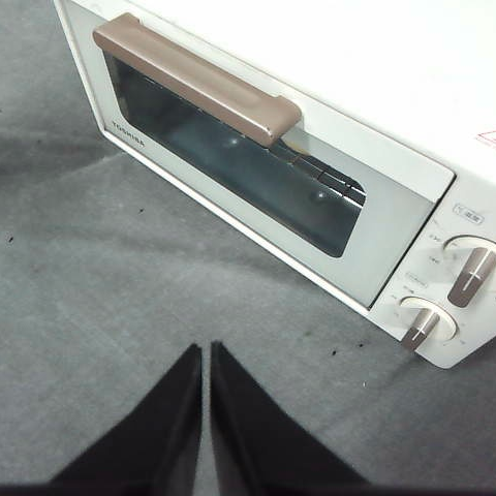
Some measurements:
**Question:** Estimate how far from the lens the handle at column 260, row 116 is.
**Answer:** 23.8 cm

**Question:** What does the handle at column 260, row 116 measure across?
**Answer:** 2.5 cm

